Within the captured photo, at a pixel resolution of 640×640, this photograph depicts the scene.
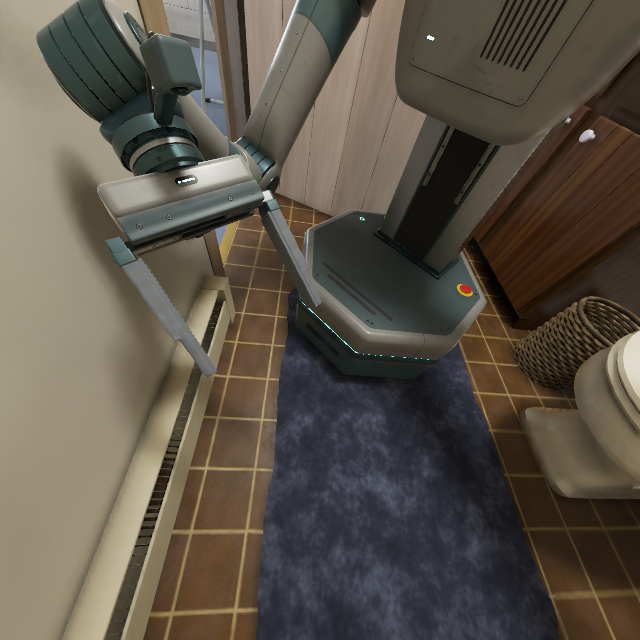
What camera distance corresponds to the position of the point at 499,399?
82.1 centimetres

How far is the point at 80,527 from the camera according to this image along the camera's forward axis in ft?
1.068

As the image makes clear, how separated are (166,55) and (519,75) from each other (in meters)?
0.400

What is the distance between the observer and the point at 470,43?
313mm

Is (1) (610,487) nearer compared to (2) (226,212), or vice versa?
(2) (226,212)

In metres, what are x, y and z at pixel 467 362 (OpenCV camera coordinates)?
(0.539, 0.155, 0.886)

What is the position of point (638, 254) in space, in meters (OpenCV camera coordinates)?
(0.910, -0.187, 0.692)

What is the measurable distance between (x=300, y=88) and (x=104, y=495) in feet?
2.400

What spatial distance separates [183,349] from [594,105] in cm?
142.5

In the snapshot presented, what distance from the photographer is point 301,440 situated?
64.4 centimetres

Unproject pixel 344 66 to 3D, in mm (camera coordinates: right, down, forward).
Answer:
(84, -870, 832)

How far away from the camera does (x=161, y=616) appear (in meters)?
0.453

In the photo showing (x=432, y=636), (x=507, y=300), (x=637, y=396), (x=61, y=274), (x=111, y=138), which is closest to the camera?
(x=111, y=138)

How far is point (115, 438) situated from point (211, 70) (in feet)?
11.126

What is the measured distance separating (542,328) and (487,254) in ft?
1.412

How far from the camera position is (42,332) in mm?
250

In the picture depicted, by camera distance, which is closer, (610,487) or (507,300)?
(610,487)

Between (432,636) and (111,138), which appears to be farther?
(432,636)

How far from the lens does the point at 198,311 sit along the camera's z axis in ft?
2.014

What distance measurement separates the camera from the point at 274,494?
1.872ft

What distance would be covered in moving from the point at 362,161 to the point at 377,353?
2.775 ft

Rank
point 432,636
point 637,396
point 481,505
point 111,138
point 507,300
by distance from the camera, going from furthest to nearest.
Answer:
point 507,300 → point 481,505 → point 432,636 → point 637,396 → point 111,138

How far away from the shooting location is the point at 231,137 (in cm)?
117.8
